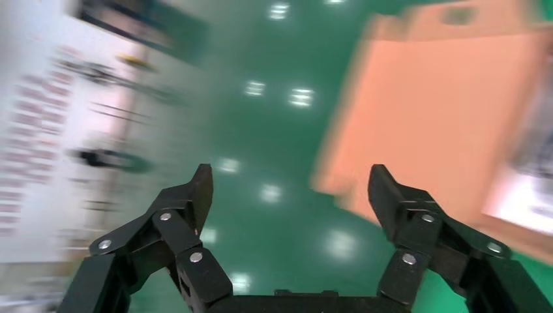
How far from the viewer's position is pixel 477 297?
0.094 meters

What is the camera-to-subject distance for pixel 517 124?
29.2 cm

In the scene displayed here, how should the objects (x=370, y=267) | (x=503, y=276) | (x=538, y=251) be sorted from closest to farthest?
1. (x=503, y=276)
2. (x=538, y=251)
3. (x=370, y=267)

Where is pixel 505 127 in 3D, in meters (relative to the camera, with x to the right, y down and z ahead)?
(0.239, -0.034, 0.295)

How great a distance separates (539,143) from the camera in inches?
11.08

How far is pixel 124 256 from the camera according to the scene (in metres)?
0.097

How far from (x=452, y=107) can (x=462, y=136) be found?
3.6 centimetres

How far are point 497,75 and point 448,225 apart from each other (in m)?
0.275

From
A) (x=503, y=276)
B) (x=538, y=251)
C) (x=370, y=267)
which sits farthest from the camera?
(x=370, y=267)

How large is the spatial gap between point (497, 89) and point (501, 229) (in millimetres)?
147

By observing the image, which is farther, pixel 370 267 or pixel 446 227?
pixel 370 267

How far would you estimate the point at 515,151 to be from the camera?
29.5cm

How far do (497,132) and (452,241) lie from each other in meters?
0.262

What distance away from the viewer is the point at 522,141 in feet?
0.954

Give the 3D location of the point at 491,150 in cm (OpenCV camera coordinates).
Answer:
(22.9, -1.0, 30.0)

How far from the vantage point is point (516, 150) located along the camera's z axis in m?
0.294

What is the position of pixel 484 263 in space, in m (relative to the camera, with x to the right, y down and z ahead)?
(0.067, 0.034, 0.091)

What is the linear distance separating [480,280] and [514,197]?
271 millimetres

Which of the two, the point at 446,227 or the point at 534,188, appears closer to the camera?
the point at 446,227

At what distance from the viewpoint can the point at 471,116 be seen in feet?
1.012

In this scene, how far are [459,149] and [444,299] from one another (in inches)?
7.23

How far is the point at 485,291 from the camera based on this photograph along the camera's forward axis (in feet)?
0.294
